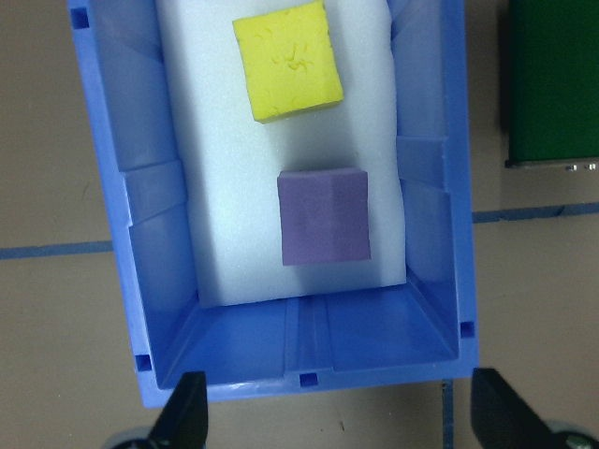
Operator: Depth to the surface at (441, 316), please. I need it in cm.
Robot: 26.4
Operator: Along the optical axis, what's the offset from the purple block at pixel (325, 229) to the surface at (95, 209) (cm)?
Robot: 4.1
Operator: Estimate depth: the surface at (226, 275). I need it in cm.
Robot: 31.4
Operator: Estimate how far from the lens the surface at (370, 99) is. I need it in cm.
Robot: 28.5
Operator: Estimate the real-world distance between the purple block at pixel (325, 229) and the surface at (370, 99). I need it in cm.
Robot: 9.3
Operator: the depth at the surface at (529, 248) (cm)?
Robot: 30.5
